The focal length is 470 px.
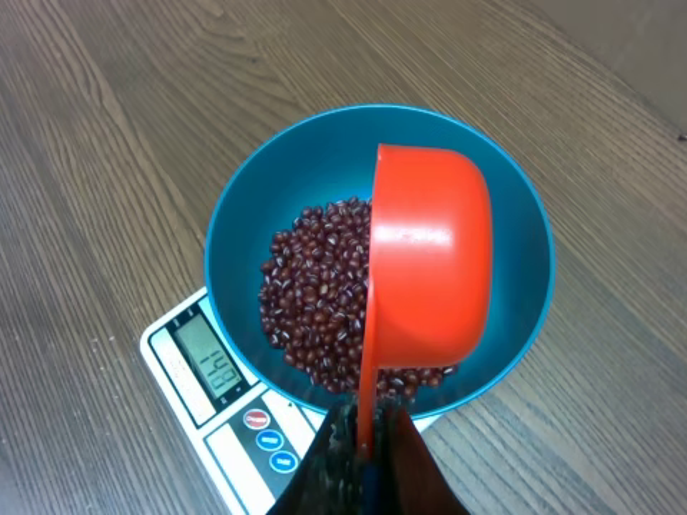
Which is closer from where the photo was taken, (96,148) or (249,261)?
(249,261)

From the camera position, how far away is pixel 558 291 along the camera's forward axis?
316 millimetres

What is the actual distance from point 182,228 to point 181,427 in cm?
13.9

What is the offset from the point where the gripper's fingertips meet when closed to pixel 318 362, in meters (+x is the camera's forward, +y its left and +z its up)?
(0.152, 0.020, -0.021)

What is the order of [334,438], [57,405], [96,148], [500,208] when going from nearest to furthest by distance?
[334,438] < [500,208] < [57,405] < [96,148]

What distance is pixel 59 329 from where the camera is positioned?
32.2cm

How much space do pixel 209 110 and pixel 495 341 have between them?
0.975ft

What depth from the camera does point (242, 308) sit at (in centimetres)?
24.0

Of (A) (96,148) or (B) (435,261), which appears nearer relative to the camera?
(B) (435,261)

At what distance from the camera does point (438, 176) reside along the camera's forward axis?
0.114 metres

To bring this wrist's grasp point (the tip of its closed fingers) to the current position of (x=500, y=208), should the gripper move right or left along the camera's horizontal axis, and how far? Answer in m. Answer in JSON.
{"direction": "right", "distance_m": 0.081}

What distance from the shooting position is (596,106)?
38.2 cm

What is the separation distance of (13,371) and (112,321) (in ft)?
0.212

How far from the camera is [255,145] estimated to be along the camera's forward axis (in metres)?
0.379

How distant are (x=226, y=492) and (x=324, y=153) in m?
0.199

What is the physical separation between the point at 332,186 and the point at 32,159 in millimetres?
255

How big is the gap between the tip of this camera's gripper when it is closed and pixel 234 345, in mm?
125

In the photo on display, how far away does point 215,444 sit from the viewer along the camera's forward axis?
273mm

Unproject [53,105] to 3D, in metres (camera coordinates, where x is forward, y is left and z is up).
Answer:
(0.404, 0.241, 0.127)

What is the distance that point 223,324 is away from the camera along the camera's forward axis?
0.696 feet

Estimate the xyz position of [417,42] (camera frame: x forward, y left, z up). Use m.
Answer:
(0.420, -0.068, 0.198)

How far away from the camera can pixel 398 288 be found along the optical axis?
0.106 metres

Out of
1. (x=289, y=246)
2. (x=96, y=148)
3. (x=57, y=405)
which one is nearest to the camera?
(x=289, y=246)

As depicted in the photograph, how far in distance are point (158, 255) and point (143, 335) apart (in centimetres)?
6.4

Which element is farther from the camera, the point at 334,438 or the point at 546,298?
the point at 546,298

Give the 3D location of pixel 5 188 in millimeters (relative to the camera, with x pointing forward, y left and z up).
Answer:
(371, 256, 53)

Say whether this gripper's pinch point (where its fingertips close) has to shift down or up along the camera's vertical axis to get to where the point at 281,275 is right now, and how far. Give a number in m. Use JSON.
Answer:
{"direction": "up", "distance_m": 0.024}
